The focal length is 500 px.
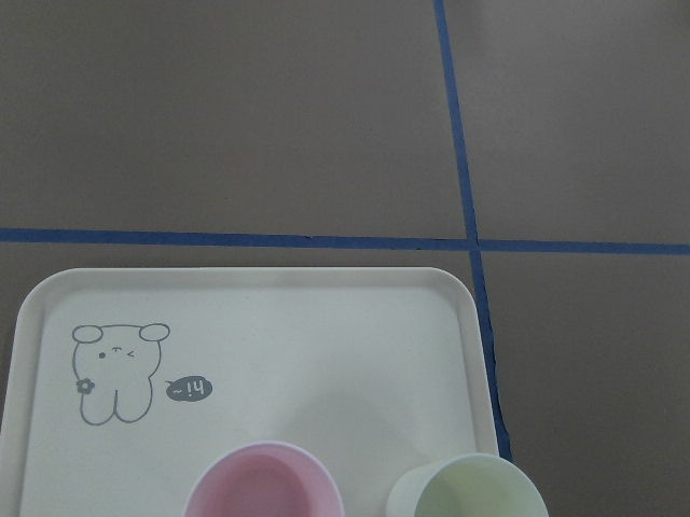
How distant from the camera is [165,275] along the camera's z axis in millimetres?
343

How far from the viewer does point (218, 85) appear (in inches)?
16.16

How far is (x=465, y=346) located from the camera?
37.1 cm

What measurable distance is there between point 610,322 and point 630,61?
0.288 meters

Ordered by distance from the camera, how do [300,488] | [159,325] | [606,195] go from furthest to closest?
1. [606,195]
2. [159,325]
3. [300,488]

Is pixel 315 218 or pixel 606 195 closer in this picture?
pixel 315 218

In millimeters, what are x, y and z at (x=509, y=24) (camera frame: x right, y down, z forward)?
(163, -236, 498)

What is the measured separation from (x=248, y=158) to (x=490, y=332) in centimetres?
23.0

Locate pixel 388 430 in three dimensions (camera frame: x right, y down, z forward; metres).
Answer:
(0.029, 0.115, 0.342)

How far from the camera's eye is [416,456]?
34.0 centimetres

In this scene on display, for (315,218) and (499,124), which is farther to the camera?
(499,124)

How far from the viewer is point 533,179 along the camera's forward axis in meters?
0.439

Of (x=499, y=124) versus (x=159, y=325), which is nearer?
(x=159, y=325)

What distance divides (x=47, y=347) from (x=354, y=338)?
20.0 cm

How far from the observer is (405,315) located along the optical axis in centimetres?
37.2

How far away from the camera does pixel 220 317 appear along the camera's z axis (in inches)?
13.60

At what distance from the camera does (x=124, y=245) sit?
0.352 meters

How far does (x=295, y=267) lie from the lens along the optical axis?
14.12 inches

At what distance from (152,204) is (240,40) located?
0.170 m

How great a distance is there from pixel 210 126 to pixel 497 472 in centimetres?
31.7

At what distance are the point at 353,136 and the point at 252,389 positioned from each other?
0.718 ft

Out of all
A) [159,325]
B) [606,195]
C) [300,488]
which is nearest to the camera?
[300,488]

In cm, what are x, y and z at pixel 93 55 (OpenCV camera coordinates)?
(-20.1, -16.4, 39.8)
